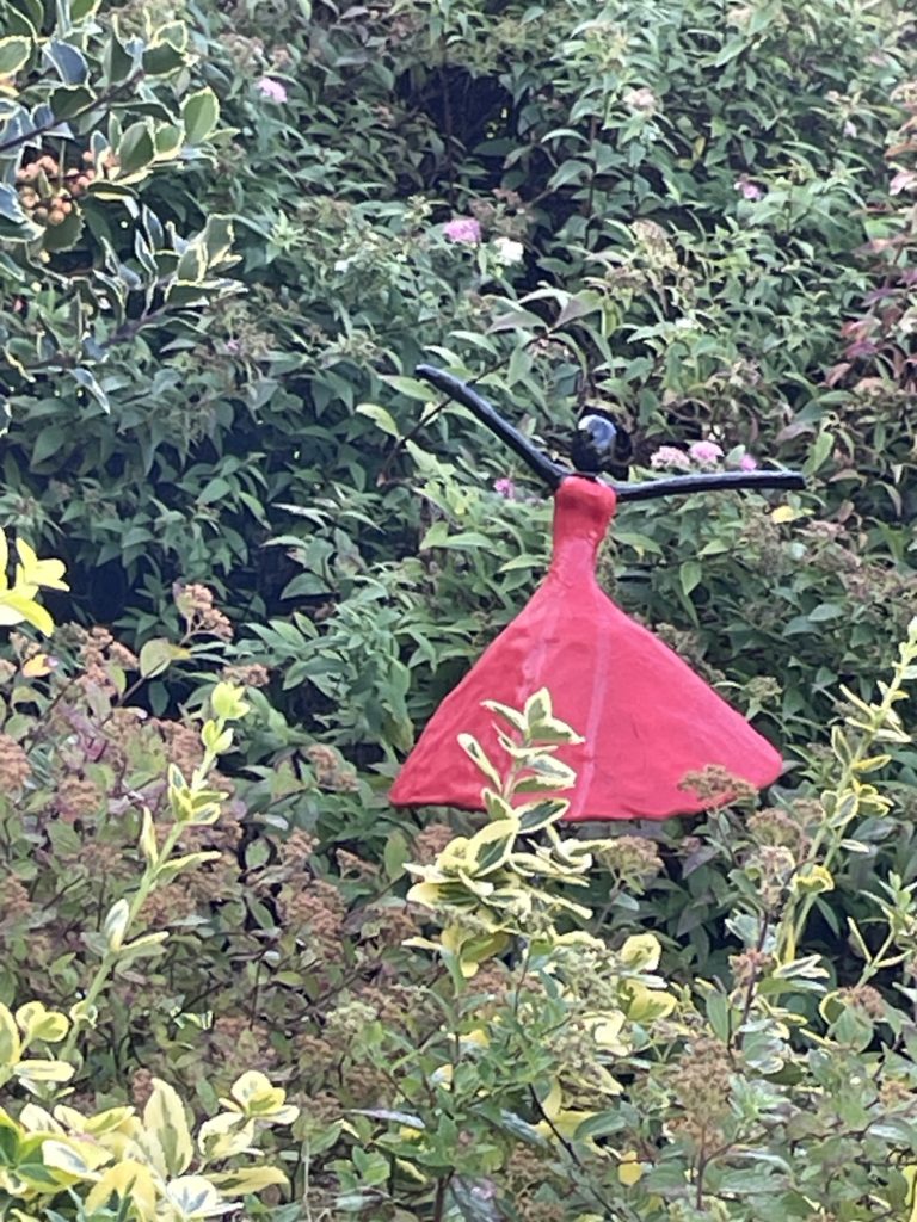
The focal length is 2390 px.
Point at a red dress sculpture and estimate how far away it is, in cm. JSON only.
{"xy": [589, 672], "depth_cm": 173.8}
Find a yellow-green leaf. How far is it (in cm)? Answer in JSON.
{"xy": [168, 1127], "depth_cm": 125.1}
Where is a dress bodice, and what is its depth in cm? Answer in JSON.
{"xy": [579, 525], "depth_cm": 180.8}
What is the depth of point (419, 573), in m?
2.17
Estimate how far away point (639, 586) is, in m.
2.22
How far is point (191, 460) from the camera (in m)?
2.42
